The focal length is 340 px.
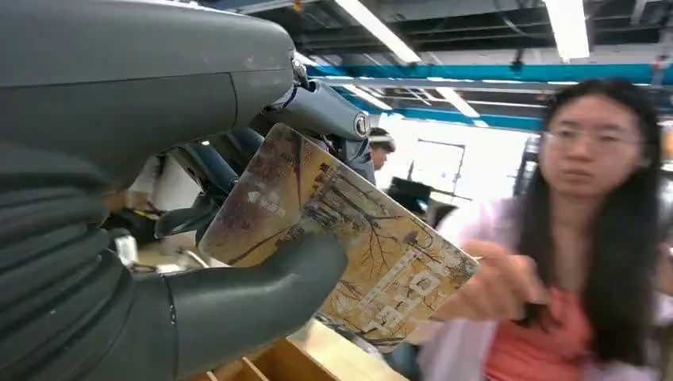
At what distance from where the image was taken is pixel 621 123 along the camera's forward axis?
1.627ft

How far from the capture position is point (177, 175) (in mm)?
925
